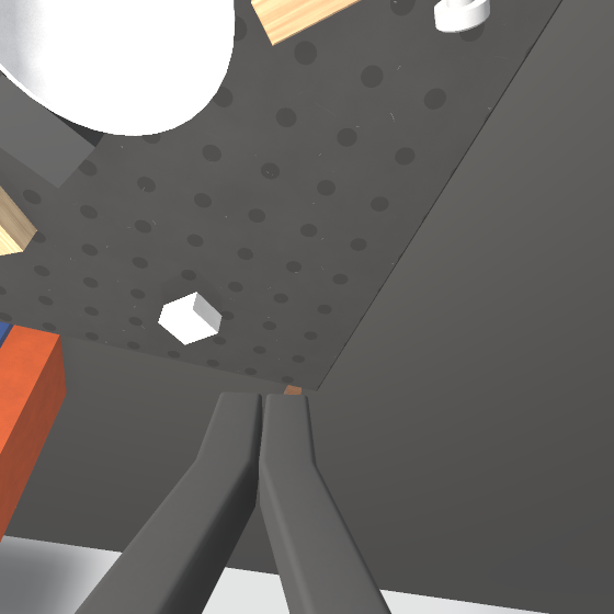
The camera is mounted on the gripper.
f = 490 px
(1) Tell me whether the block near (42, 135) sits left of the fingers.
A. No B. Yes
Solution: B. Yes
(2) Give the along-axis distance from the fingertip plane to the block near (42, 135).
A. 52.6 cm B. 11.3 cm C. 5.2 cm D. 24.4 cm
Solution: D. 24.4 cm
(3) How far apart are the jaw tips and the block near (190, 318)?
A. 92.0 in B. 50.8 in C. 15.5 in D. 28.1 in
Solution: C. 15.5 in
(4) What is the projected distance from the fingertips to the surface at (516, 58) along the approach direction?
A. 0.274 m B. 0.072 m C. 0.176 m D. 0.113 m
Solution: A. 0.274 m
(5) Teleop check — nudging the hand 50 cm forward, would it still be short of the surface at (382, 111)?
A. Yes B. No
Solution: B. No
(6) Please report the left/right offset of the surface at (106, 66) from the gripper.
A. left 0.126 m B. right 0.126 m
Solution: A. left 0.126 m
